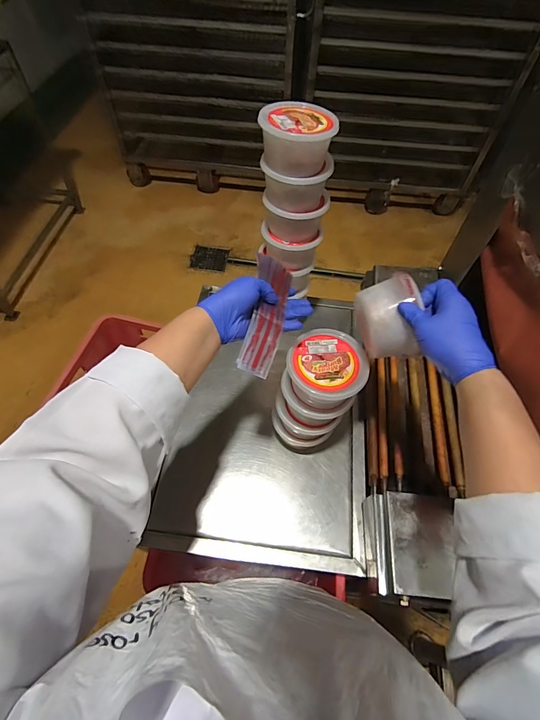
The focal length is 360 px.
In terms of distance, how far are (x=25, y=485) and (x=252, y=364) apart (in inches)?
10.60

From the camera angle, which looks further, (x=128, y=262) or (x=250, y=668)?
(x=128, y=262)

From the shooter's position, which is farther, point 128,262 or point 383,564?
point 128,262

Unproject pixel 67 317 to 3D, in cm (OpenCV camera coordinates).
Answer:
(-106.1, -22.2, 190.2)

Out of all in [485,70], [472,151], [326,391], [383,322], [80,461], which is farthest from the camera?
[472,151]

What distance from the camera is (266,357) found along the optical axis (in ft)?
1.550

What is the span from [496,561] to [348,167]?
2.487 metres

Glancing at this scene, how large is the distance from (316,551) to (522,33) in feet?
7.138

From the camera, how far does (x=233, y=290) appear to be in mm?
446

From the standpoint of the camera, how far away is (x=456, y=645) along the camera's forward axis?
1.001ft

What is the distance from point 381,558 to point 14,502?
50.0 centimetres

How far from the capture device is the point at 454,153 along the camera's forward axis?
81.58 inches

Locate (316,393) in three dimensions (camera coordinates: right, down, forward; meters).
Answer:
(0.066, 0.048, 0.509)

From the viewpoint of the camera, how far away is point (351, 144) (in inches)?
90.77

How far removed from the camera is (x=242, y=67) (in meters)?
1.909

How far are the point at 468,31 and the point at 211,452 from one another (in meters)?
2.150

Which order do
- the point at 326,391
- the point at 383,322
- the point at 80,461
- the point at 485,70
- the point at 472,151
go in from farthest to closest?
the point at 472,151 → the point at 485,70 → the point at 326,391 → the point at 383,322 → the point at 80,461

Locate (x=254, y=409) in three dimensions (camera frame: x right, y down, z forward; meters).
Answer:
(-0.032, 0.100, 0.738)

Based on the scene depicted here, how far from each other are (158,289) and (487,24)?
6.448 ft

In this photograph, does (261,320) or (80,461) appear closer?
(80,461)

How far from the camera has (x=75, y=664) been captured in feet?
0.631

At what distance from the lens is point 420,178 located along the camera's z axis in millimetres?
2204

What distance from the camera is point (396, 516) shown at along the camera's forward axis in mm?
569
